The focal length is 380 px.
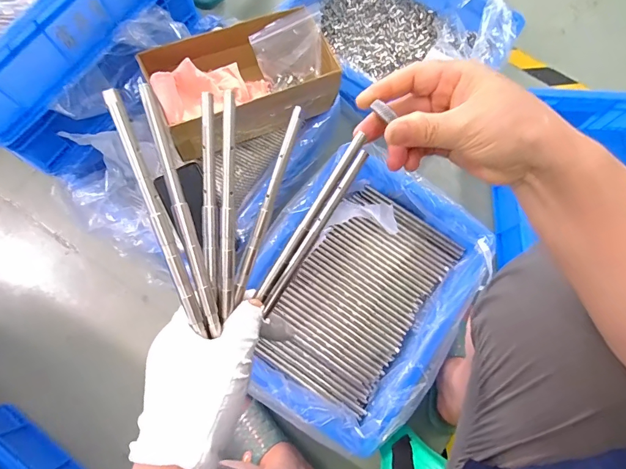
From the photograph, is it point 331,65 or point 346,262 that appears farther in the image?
point 346,262

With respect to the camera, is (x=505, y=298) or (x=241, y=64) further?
(x=241, y=64)

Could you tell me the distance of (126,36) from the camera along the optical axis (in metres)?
0.57

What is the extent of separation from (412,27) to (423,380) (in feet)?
2.33

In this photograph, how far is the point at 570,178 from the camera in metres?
0.23

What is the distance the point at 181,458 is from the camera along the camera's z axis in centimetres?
20.7

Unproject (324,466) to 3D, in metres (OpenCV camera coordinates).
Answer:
(0.020, 0.384, 0.623)

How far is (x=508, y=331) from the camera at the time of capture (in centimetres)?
35.8

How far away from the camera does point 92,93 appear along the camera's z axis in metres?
0.57

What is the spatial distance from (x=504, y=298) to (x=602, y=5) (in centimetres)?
173.3

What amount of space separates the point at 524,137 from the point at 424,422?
0.57m

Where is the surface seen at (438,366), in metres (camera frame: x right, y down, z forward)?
(0.190, 0.199, 0.568)

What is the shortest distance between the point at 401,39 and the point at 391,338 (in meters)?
0.62

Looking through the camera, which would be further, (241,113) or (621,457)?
(241,113)

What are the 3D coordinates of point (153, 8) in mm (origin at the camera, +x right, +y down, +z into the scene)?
(-251, -358, 594)

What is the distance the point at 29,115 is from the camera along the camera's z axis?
0.53 metres

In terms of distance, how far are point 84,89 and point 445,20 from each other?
2.298 feet

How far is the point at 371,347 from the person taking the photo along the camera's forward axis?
25.30 inches

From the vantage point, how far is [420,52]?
0.79 metres

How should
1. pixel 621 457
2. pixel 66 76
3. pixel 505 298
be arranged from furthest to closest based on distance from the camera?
pixel 66 76
pixel 505 298
pixel 621 457

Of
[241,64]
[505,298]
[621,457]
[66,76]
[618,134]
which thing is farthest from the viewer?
[618,134]

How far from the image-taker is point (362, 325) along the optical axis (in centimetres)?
64.9

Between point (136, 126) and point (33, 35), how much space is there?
186 millimetres
